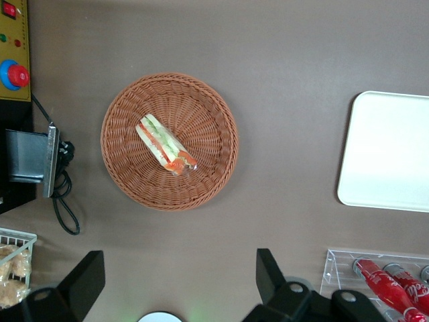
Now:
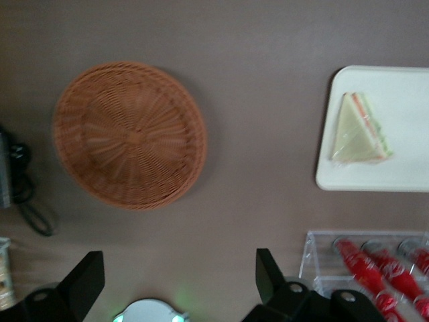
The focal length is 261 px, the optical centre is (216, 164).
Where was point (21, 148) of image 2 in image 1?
[67, 146]
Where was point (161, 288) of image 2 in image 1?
[177, 300]
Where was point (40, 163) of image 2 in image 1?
[81, 161]
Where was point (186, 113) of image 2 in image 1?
[221, 122]
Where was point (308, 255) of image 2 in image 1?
[329, 273]
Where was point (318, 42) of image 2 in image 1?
[340, 69]
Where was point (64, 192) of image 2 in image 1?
[97, 191]
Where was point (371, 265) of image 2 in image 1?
[395, 283]
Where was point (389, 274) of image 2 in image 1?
[415, 294]
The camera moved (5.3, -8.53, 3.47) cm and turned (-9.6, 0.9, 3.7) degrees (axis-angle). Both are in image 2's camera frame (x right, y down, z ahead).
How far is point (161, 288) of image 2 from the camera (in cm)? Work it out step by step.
In image 1: (177, 300)
Lens distortion: small
Without the rotation = (177, 300) rotated by (9.6, -0.9, -3.7) degrees = (183, 251)
Shift in y = 251 − 288 = -37 px
Pixels from centre = 251 − 164 = 87 px
Depth = (focal length × move down − pixels from centre × move ahead) ÷ shift = (261 × (-8.53) − 87 × 3.47) ÷ (-37) = (-2226.33 − 301.89) ÷ (-37) = -2528.22 ÷ (-37) = 68.3 cm
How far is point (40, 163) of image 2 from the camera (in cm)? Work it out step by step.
In image 1: (81, 161)
Lens distortion: small
Without the rotation = (81, 161) rotated by (9.6, -0.9, -3.7) degrees = (73, 126)
Shift in y = 126 − 163 = -37 px
Pixels from centre = 126 − 164 = -38 px
Depth = (focal length × move down − pixels from centre × move ahead) ÷ shift = (261 × (-8.53) − (-38) × 3.47) ÷ (-37) = (-2226.33 − (-131.86)) ÷ (-37) = -2094.47 ÷ (-37) = 56.6 cm
